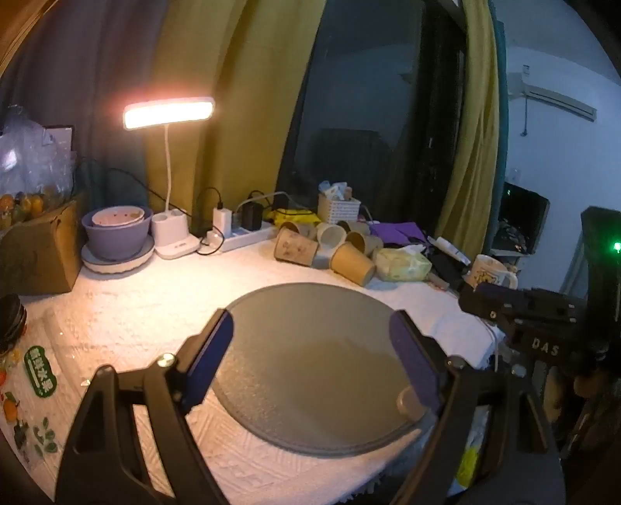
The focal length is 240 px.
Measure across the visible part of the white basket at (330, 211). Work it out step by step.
Physical size ~ 12.0 cm
Edges: (318, 207), (358, 213)
Size in pixels = sqrt((358 - 318)**2 + (213 - 207)**2) = 40 px
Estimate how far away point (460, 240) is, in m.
1.064
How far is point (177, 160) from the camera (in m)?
0.429
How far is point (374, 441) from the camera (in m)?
0.177
